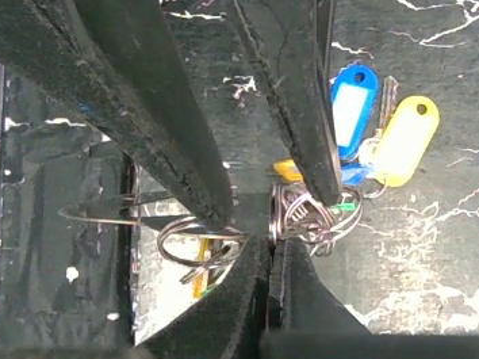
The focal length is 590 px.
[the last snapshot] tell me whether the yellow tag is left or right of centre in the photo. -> right
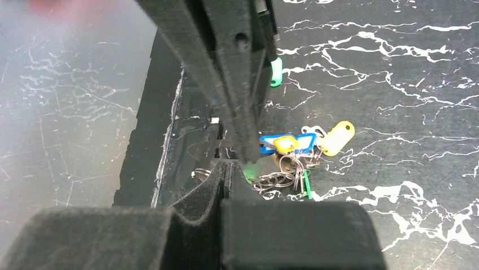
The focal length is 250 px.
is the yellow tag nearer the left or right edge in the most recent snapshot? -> right
